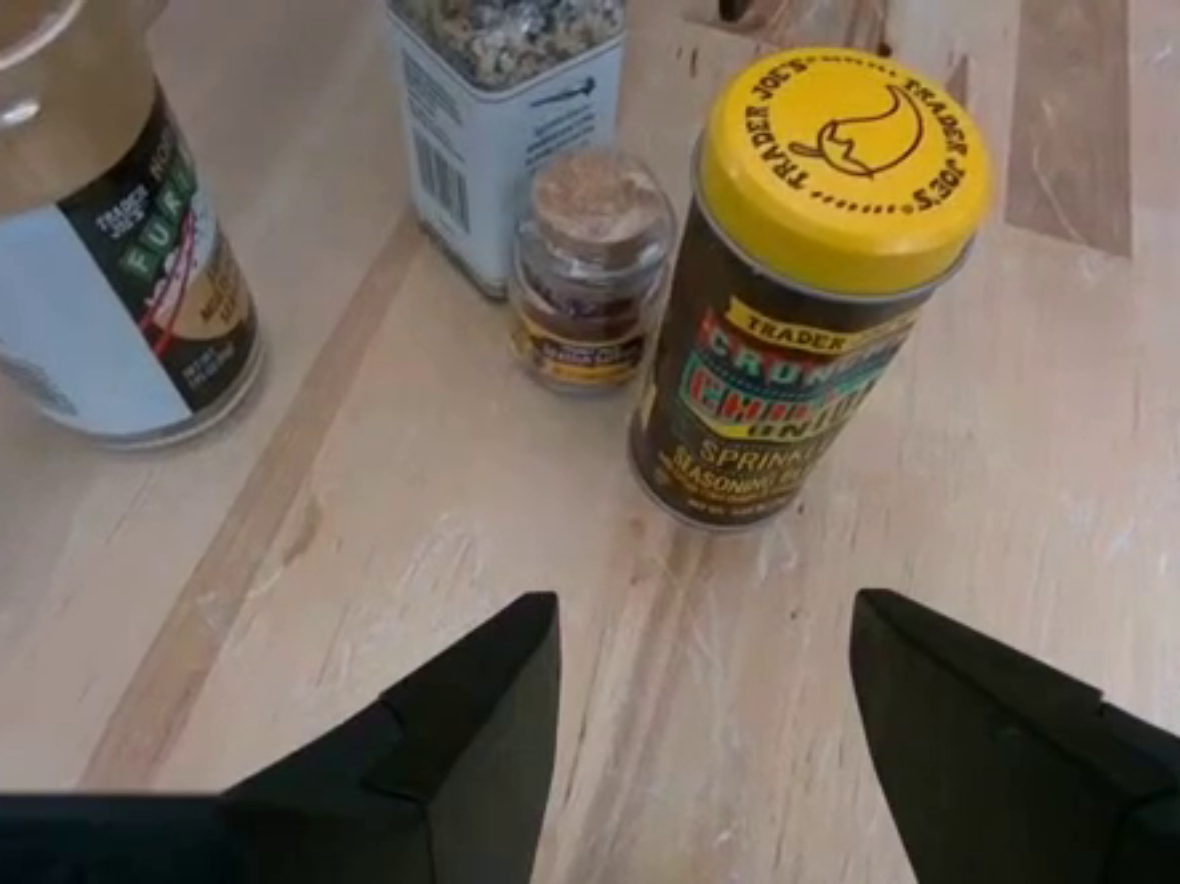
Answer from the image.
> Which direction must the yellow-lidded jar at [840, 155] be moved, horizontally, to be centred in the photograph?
left
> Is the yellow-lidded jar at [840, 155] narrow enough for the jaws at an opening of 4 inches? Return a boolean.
true
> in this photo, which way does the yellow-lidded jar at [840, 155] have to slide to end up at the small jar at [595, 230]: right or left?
left
